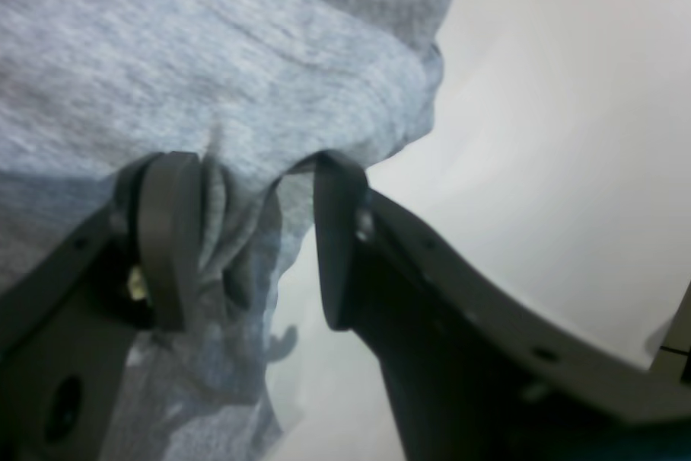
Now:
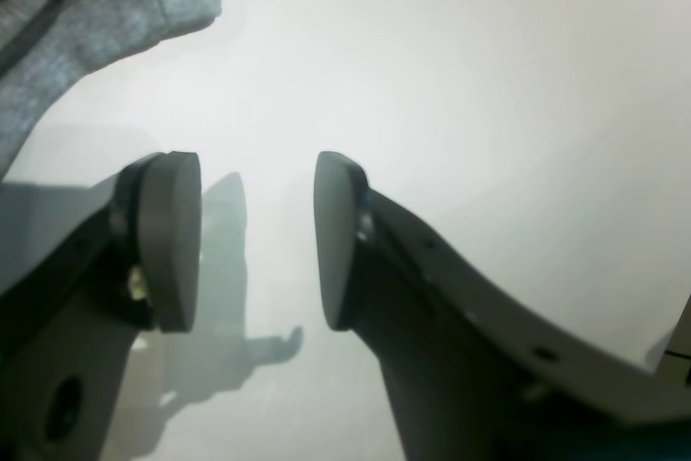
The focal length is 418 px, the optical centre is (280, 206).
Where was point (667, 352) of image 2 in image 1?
[663, 347]
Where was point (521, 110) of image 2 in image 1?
[515, 110]
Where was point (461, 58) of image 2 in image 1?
[454, 60]
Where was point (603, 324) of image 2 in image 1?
[599, 319]
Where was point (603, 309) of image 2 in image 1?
[599, 304]
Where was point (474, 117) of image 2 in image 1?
[468, 118]
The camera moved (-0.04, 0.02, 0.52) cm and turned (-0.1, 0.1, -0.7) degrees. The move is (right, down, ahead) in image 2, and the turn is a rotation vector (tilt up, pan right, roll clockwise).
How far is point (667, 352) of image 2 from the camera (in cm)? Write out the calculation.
In image 1: (663, 347)
Lens distortion: small
With the camera's turn undone = (663, 347) rotated by (0.1, -0.1, 0.7) degrees = (660, 351)
Disparity in x = 660 - 667 = -7 px, too small to triangulate
Depth: about 33.1 cm
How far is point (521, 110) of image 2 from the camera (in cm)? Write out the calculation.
In image 1: (515, 110)
Lens distortion: small
With the camera's turn undone = (515, 110) rotated by (0.1, -0.1, 0.7) degrees = (515, 112)
Disparity in x = 515 - 521 = -6 px, too small to triangulate
Depth: about 22.1 cm
